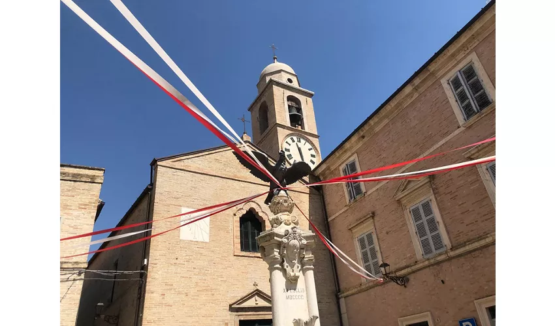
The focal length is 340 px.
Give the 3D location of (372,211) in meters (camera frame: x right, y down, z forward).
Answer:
(3.58, 1.83, 12.97)

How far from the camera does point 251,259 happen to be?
12.8 metres

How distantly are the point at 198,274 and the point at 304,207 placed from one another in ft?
19.1

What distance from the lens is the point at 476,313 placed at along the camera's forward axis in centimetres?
897

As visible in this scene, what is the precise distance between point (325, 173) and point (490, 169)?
7803 mm

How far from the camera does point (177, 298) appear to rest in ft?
35.0

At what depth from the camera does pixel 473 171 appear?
975 cm

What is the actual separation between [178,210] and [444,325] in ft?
29.8

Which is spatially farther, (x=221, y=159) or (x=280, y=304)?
(x=221, y=159)

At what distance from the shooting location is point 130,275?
13.0 m

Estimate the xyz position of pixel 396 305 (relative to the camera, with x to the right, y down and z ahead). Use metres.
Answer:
(3.92, 4.71, 11.36)

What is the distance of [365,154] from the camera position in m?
14.0

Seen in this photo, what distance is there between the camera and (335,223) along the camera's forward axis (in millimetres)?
14984

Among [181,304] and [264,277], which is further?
[264,277]

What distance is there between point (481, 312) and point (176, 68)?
949cm

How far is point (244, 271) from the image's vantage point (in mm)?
12375

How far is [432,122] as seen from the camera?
11.3m

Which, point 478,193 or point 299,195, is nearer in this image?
point 478,193

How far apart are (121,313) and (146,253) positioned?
3.13m

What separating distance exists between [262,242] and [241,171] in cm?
892

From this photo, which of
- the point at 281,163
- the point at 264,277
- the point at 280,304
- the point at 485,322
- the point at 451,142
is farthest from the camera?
the point at 264,277

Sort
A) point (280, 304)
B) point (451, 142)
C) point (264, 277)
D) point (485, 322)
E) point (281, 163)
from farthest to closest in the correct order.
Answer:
point (264, 277) → point (451, 142) → point (485, 322) → point (281, 163) → point (280, 304)

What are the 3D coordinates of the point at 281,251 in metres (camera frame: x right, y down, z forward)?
(0.07, 1.51, 5.89)
